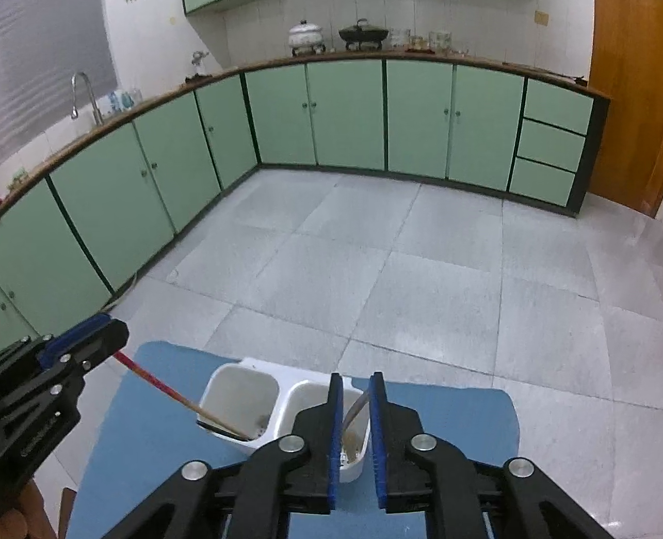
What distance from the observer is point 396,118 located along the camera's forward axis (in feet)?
5.227

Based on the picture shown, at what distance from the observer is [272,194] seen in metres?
1.889

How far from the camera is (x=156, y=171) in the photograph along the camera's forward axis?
54.52 inches

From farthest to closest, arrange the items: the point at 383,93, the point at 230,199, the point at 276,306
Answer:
the point at 230,199 > the point at 383,93 > the point at 276,306

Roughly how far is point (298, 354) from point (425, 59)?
1.497m

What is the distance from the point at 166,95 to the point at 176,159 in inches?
14.42

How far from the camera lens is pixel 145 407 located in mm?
378

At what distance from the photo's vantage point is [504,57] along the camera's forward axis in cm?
145.4

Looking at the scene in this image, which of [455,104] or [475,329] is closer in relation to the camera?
[475,329]

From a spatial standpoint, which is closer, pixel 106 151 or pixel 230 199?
pixel 106 151

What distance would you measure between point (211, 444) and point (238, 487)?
343 millimetres

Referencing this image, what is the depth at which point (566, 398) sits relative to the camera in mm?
747

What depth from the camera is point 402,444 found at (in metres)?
0.074

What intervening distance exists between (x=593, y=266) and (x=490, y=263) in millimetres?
594

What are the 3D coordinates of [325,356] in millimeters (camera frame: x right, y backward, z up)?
(-20, -1005, -282)

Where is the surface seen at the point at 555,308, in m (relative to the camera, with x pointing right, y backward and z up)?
(0.883, -1.017, -0.134)

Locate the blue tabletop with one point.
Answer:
(149,414)

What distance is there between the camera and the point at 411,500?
0.187ft
